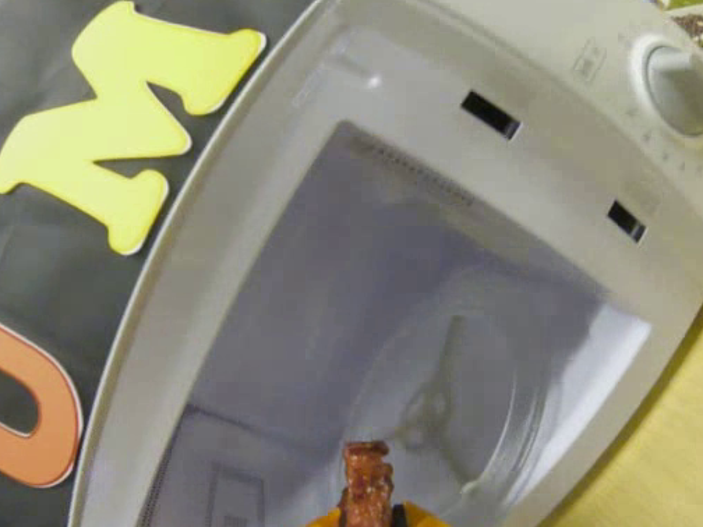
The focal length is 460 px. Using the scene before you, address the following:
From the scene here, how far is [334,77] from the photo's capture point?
12.7cm

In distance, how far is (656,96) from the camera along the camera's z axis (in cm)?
12.7

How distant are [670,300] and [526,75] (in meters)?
0.148

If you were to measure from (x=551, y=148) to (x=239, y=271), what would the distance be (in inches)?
4.66

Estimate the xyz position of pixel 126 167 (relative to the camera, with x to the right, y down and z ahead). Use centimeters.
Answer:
(-29.8, -15.7, 53.6)

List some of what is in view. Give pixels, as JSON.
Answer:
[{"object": "food", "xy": [368, 508]}]

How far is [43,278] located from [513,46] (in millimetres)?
620

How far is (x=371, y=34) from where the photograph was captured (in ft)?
0.410

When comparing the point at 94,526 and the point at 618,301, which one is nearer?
the point at 94,526

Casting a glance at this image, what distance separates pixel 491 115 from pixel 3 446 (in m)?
0.801

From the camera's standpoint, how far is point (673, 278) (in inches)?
7.16

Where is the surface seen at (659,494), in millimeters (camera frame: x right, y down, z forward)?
(161, 126, 160)

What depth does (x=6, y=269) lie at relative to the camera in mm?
497

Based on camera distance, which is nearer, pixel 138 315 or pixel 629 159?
pixel 138 315

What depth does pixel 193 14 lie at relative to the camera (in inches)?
20.75

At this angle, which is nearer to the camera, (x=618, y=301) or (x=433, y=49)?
(x=433, y=49)

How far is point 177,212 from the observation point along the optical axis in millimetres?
126

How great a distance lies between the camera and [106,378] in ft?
0.425
